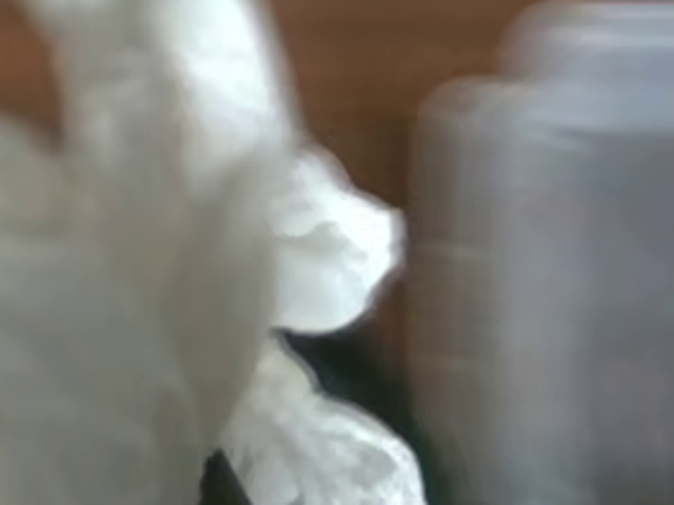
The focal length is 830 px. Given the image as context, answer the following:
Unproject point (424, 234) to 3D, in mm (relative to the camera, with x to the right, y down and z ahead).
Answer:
(36, -8, 379)

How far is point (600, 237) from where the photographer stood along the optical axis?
0.375m

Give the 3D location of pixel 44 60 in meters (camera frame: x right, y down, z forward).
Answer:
(-0.136, -0.090, 0.368)

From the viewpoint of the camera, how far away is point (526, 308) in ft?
1.216

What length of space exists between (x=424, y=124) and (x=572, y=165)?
0.064m

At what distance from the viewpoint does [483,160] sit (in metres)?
0.386

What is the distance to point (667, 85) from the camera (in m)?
0.361

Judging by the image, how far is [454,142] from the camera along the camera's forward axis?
38.6 cm

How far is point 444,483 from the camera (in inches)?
14.37

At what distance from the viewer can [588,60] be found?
0.296m

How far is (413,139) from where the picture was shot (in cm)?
38.5

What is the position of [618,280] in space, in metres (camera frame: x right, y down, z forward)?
(0.112, 0.010, 0.374)

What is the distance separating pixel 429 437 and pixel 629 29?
177mm

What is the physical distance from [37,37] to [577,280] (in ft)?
0.858

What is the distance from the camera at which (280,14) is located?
0.385 metres
